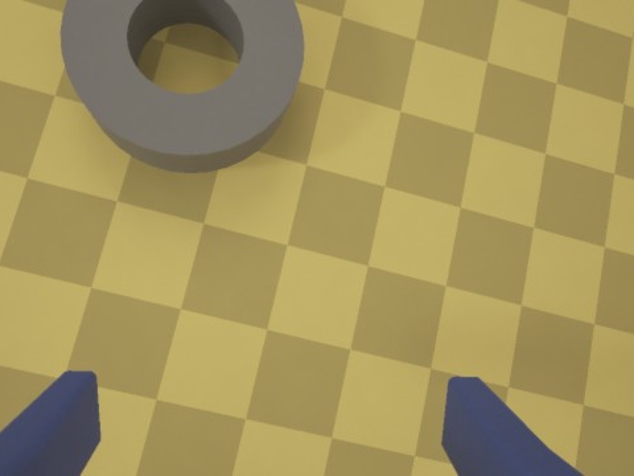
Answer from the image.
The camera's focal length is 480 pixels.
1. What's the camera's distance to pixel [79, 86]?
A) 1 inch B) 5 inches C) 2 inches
B
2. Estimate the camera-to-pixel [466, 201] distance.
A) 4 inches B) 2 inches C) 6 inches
C
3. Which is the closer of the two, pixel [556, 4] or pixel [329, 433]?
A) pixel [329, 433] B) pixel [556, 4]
A
